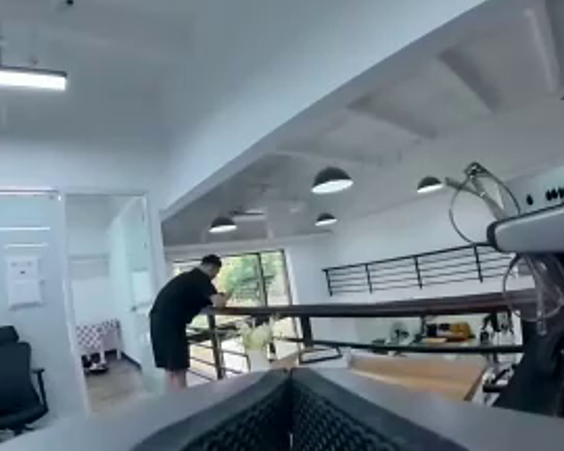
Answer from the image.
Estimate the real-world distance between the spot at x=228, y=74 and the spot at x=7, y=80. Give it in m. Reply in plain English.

Close to 1.75 m.

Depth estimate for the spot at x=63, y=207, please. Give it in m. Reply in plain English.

I'd say 2.98 m.

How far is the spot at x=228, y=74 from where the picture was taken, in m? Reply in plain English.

It's about 2.52 m away.

